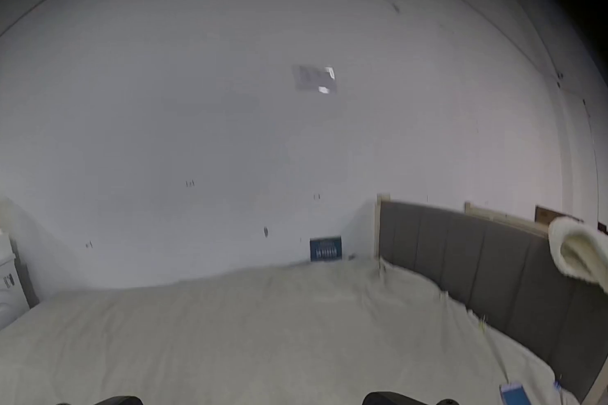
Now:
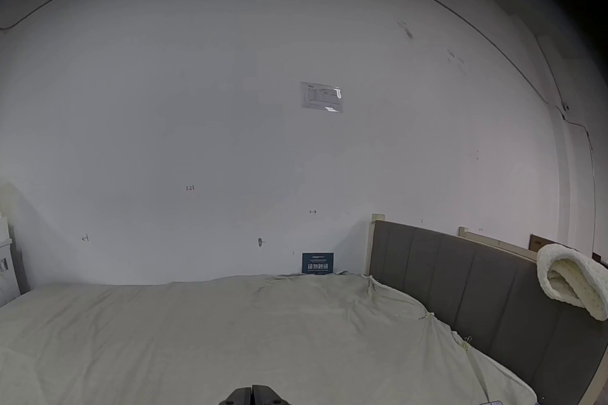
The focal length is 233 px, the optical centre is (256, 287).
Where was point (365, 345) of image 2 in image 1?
[382, 331]
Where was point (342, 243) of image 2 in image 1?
[349, 226]
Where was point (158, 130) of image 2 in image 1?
[150, 129]
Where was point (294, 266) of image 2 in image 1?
[302, 254]
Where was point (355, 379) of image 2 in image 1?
[374, 367]
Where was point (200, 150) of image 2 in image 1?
[196, 145]
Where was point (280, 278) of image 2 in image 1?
[289, 268]
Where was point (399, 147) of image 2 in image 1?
[398, 124]
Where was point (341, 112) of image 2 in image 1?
[335, 93]
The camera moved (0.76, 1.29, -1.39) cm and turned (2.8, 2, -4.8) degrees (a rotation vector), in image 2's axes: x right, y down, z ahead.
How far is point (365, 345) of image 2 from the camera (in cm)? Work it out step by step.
Same point in image 1: (382, 331)
Lens distortion: too large to triangulate
Depth ≈ 56.7 cm
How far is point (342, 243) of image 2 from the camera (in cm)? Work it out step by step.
Same point in image 1: (349, 226)
Lens distortion: too large to triangulate
Depth ≈ 119.2 cm
